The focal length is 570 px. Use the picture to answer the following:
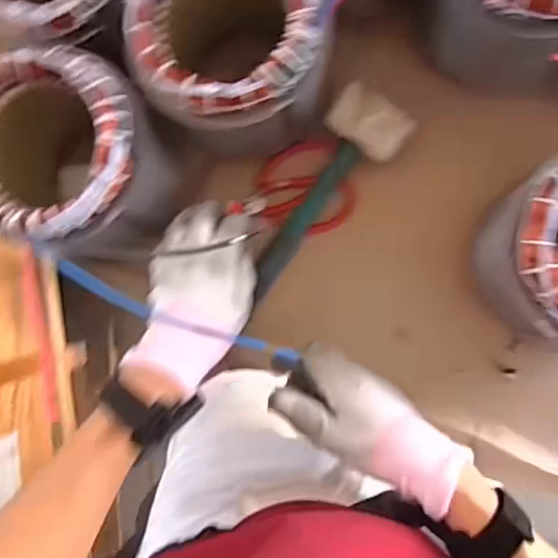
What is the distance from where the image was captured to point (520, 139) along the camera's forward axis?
1.696ft

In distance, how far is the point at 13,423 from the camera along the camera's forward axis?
983 mm

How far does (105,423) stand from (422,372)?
30.2 centimetres

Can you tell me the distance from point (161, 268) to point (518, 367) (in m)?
0.327

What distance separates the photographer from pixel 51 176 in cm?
53.4

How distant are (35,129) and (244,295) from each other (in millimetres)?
240

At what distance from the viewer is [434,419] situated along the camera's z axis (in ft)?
1.766

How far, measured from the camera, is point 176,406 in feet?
1.313

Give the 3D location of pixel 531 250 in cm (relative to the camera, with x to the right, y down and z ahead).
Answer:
(16.7, -2.0, 37.5)

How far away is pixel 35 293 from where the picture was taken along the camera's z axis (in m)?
1.078

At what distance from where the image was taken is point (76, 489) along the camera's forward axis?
14.24 inches

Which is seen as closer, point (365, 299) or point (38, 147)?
point (38, 147)

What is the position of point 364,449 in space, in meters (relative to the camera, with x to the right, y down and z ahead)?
(0.058, 0.114, 0.393)

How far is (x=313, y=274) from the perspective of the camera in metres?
0.557

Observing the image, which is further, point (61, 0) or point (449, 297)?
point (449, 297)

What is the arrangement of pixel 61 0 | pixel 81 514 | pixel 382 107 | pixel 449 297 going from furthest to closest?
pixel 449 297 > pixel 382 107 > pixel 61 0 > pixel 81 514

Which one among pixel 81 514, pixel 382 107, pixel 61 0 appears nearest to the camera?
pixel 81 514

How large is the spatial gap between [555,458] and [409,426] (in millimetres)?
199

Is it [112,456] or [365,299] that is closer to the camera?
[112,456]

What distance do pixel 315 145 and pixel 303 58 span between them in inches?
5.72

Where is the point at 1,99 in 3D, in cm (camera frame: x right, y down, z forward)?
(-21.8, -14.2, 43.8)

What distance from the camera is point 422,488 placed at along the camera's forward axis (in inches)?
14.66

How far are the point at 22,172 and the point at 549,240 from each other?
0.417 meters
